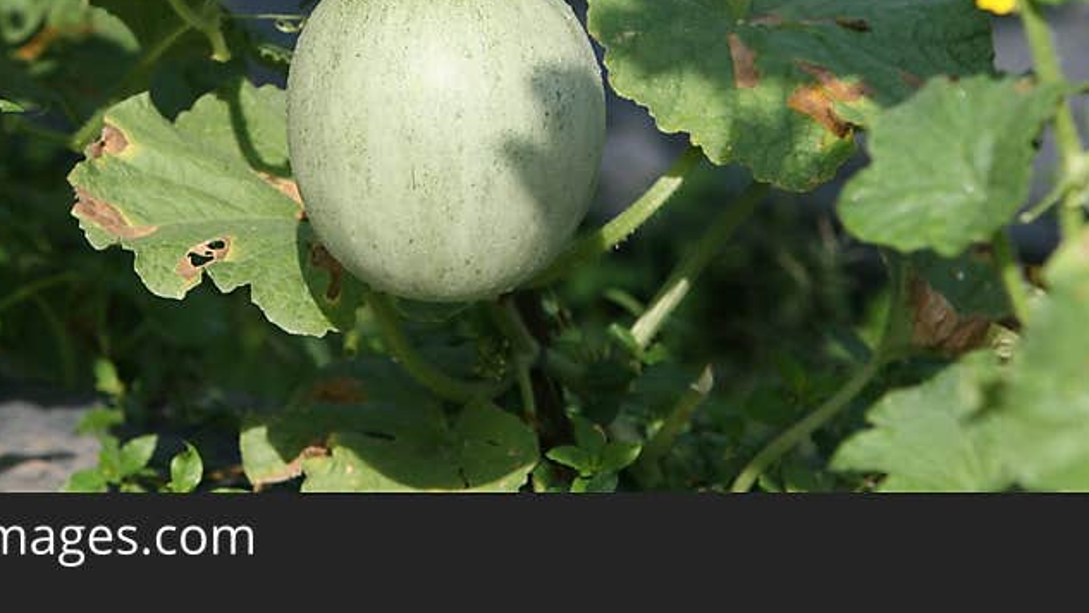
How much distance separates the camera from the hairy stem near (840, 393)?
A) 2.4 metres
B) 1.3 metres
B) 1.3 metres
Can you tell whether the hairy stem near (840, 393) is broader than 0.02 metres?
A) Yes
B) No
B) No
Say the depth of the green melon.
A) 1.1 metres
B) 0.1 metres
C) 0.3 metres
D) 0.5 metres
A) 1.1 metres
